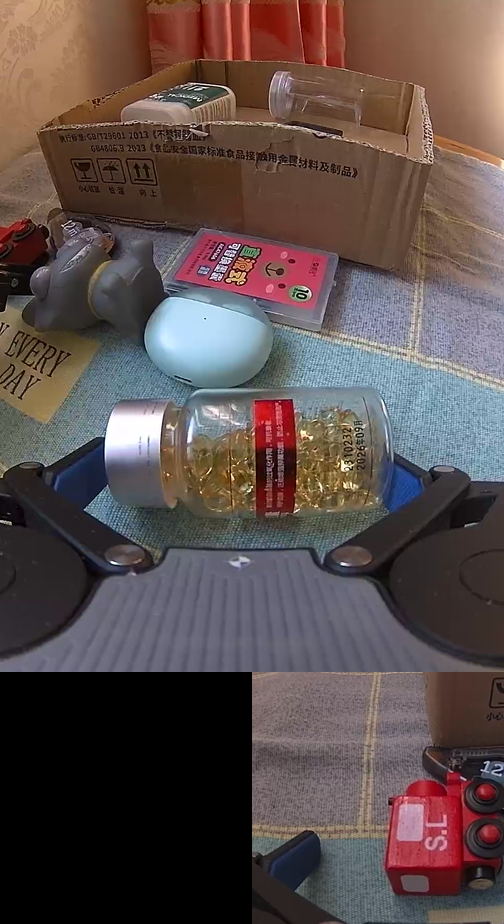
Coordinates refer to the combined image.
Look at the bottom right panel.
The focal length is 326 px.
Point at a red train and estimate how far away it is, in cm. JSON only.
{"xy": [445, 836], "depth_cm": 12.5}
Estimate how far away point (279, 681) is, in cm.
23.5
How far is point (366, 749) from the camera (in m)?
0.192
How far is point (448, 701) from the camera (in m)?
0.163
